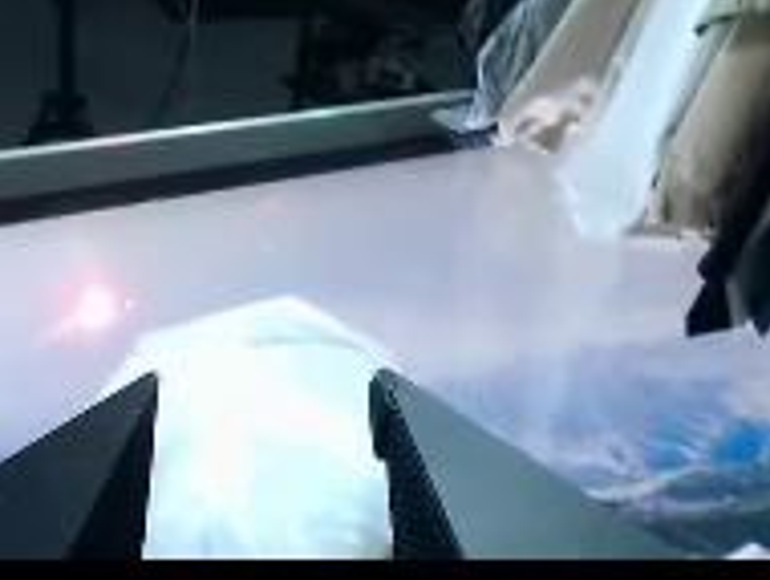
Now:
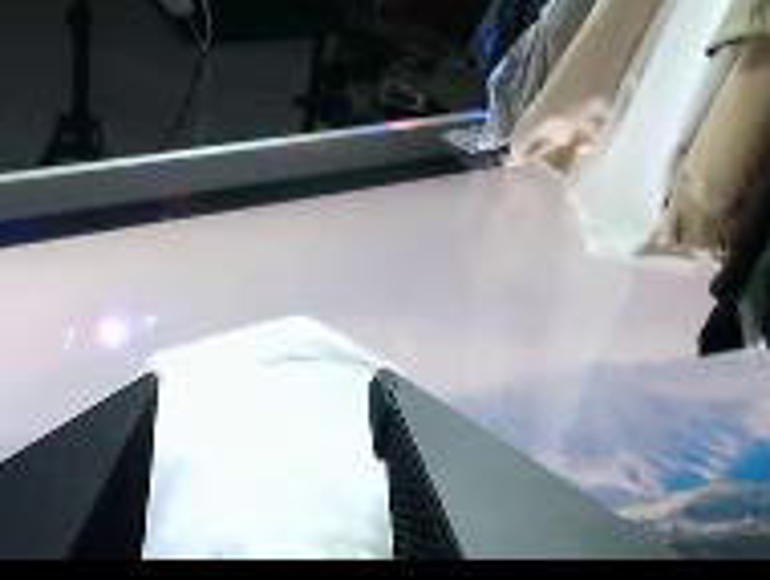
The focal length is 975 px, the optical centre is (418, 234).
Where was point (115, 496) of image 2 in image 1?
on the gripper
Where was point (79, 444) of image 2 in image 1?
on the gripper
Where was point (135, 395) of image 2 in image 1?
on the gripper
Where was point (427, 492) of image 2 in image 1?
on the gripper
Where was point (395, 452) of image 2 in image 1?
on the gripper
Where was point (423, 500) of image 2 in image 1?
on the gripper
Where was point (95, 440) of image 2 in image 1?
on the gripper
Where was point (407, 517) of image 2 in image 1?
on the gripper
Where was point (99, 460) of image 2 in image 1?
on the gripper
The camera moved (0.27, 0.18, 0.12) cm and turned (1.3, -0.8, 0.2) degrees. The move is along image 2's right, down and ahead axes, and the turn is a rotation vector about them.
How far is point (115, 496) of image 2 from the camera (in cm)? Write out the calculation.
Match in image 1: it moves with the camera, so can't triangulate
Depth by eye ~ 12.9 cm
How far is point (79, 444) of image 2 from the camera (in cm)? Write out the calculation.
Match in image 1: it moves with the camera, so can't triangulate
Depth by eye ~ 12.7 cm
